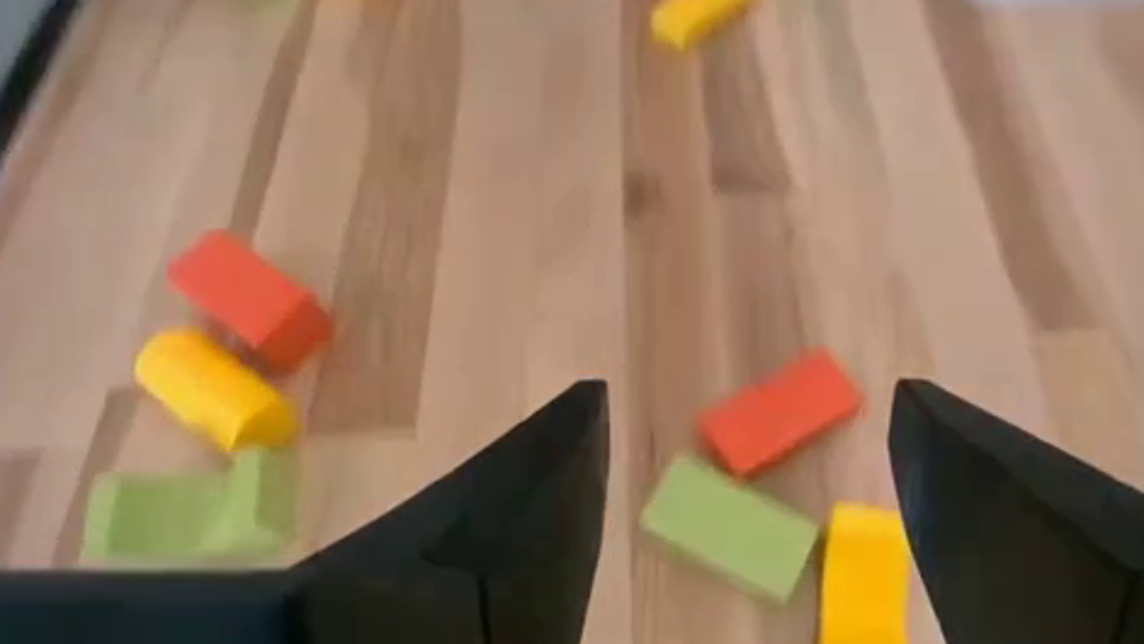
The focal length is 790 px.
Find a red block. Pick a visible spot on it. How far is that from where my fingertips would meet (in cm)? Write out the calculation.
Where the fingertips would meet: pixel (757, 417), depth: about 10.9 cm
Red block: pixel (778, 411), depth: about 31.2 cm
Forward = object depth - fingertip depth = 31.2 - 10.9 = 20.3 cm
Right of the fingertips: about 2.8 cm
Down from the fingertips: about 3.2 cm
Total distance = sqrt(forward^2 + right^2 + down^2) = sqrt(20.3^2 + 2.8^2 + 3.2^2) = 20.7 cm
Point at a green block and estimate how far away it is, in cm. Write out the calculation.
Location: (734, 530)
Edges: (655, 488), (803, 566)
Apparent span = sqrt((803 - 655)^2 + (566 - 488)^2) = 167 px
True span: about 6.1 cm
Distance = focal length * true span / apparent span = 790 * 6.1 / 167 = 28.9 cm
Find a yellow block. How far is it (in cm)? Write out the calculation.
Location: (207, 387)
Edges: (149, 344), (281, 446)
Apparent span = sqrt((281 - 149)^2 + (446 - 344)^2) = 167 px
True span: about 6.9 cm
Distance = focal length * true span / apparent span = 790 * 6.9 / 167 = 32.6 cm
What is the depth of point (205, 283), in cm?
32.8
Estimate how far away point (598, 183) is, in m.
0.39
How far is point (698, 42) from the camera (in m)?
0.45
